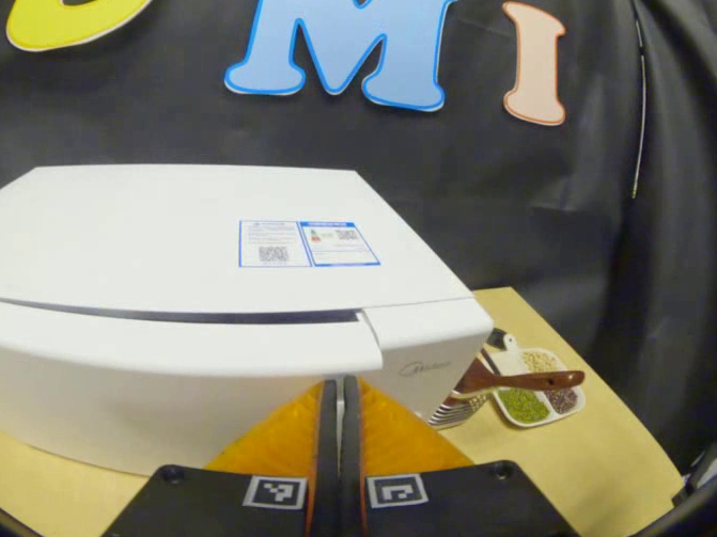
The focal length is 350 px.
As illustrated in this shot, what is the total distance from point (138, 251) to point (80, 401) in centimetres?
11.5

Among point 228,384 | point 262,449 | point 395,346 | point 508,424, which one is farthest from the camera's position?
point 508,424

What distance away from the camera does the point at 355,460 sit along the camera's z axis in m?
0.088

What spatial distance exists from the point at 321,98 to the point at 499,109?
1.096ft

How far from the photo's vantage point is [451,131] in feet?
1.745

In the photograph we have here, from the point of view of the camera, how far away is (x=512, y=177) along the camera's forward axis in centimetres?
59.5

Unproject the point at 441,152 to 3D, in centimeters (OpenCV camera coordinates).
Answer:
(14.7, -22.4, 54.6)

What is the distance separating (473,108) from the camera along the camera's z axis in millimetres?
520

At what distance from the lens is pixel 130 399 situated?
5.30 inches

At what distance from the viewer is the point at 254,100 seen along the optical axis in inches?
16.58

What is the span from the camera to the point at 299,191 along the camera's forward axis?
0.992 ft

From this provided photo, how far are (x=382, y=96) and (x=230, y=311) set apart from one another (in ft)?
1.527

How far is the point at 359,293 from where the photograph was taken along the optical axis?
19.0 cm

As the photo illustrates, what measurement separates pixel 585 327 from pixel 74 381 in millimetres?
1018

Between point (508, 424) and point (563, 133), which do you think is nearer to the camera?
point (508, 424)

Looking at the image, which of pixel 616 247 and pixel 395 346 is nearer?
pixel 395 346

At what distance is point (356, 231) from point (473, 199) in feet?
1.385

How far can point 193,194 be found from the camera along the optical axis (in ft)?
0.857

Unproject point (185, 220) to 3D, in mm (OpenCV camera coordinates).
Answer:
(-126, -37, 224)

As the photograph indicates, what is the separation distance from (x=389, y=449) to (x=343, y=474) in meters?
0.020

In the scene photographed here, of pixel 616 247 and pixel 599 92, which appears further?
pixel 616 247

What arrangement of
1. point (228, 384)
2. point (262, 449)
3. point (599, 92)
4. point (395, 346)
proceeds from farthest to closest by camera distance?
point (599, 92) > point (395, 346) > point (228, 384) > point (262, 449)

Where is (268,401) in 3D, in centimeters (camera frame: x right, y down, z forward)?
(-4.2, 7.5, 15.2)
